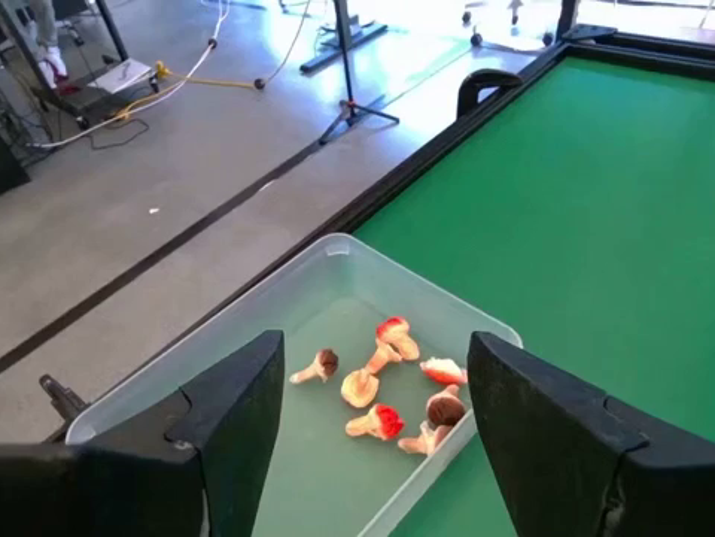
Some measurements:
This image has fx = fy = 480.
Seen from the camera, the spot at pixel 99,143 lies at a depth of 8 ft.
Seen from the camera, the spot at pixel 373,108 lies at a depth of 8 ft.
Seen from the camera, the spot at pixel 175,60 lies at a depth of 10 ft.
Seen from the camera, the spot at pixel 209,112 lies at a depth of 8 ft.
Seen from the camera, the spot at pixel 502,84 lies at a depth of 2 ft.
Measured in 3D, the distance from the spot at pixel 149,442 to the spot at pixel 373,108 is 8 ft.
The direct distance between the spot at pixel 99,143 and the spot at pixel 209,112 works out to 2 ft.
